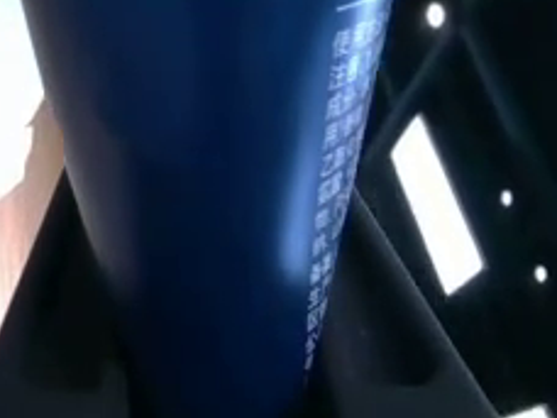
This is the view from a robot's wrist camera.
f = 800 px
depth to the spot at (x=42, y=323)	0.084 m
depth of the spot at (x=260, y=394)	0.084 m
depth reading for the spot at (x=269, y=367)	0.081 m
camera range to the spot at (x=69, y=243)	0.094 m
